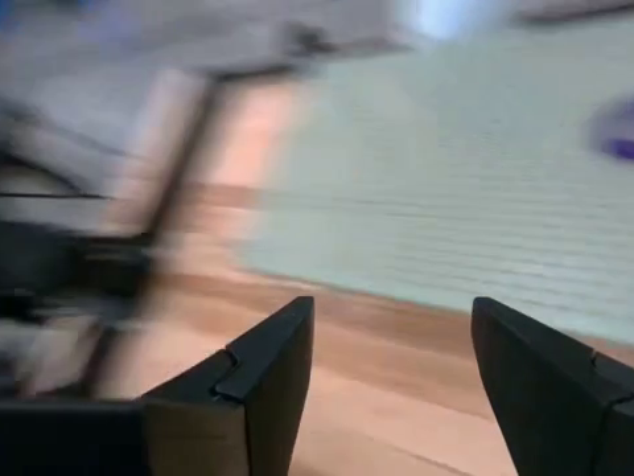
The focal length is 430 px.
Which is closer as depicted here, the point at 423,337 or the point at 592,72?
the point at 592,72

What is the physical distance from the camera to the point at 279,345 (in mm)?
77

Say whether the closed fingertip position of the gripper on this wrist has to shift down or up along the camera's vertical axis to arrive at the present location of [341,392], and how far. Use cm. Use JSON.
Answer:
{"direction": "down", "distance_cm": 13.5}

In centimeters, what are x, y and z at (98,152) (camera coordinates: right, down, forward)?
(-133.4, -52.3, 274.2)

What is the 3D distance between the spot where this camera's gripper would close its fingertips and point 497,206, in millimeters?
199

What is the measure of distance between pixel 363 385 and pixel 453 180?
0.226 metres

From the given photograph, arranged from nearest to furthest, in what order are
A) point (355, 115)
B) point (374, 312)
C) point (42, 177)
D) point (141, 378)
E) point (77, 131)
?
point (355, 115), point (374, 312), point (141, 378), point (42, 177), point (77, 131)

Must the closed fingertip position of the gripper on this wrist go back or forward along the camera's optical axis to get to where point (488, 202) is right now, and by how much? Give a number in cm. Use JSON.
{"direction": "forward", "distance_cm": 17.2}

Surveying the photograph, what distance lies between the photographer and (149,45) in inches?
119.57

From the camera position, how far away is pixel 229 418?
5.6cm

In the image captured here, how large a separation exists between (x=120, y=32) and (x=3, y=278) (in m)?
3.526

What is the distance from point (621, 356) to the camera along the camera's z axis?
0.312 metres

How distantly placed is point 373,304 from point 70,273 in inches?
14.84

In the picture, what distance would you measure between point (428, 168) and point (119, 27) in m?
3.913

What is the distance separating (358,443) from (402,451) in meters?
0.044

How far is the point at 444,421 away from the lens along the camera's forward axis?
365 mm

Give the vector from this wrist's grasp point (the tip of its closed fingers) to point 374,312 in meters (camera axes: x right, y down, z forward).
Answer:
(0.041, 0.058, 0.334)

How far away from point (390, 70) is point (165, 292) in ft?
1.462

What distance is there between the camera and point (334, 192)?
1.157 feet

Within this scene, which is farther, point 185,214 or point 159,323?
point 185,214

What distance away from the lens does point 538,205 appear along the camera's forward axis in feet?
0.866

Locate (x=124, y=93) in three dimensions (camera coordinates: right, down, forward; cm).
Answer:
(-125.9, -95.4, 293.1)

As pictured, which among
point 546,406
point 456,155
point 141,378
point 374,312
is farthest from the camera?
point 141,378

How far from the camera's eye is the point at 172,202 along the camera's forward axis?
69.7 centimetres

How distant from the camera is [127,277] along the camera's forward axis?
24.65 inches

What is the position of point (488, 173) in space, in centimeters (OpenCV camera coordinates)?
(11.8, -4.4, 28.7)

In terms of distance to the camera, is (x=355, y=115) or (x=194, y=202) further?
(x=194, y=202)
